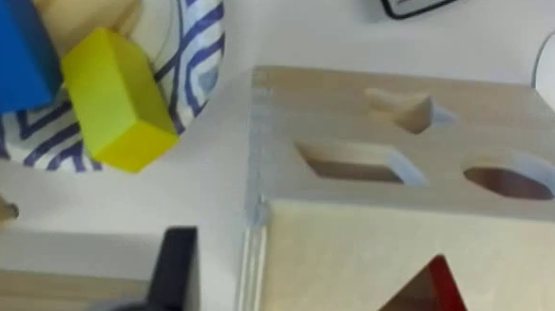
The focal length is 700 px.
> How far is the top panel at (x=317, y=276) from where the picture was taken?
9.1 inches
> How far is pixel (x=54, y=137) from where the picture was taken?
12.7 inches
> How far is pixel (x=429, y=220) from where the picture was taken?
8.7 inches
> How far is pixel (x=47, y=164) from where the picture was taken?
12.7 inches
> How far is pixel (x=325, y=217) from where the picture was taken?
8.7 inches
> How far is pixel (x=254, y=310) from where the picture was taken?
9.4 inches
